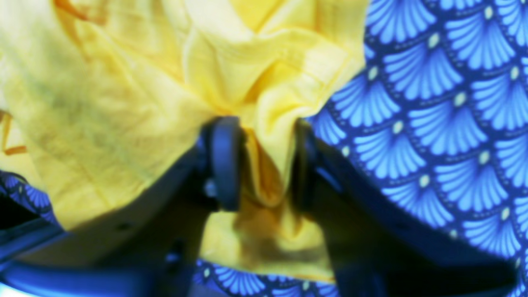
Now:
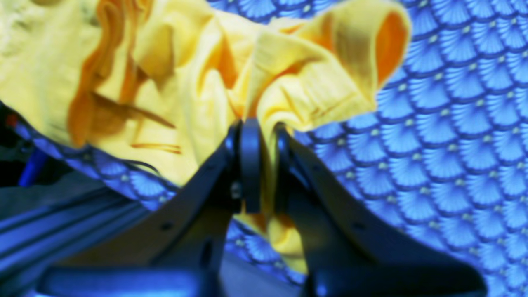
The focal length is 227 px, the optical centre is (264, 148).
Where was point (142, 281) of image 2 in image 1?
on the gripper
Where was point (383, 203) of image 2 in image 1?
hidden
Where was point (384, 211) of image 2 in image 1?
hidden
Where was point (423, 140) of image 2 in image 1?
[383, 40]
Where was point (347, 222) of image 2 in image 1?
on the gripper
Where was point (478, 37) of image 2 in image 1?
out of view
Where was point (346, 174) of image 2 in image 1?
hidden
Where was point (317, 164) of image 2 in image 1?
on the gripper
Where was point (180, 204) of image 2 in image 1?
on the gripper
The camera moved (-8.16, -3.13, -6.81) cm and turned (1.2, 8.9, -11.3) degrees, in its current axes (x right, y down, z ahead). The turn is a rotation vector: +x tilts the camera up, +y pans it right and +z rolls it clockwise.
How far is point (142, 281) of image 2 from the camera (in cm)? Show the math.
In image 1: it moves with the camera, so can't triangulate
Depth ≈ 3.7 cm
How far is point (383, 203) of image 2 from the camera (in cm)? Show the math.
In image 1: hidden, so can't triangulate
Depth ≈ 18.8 cm
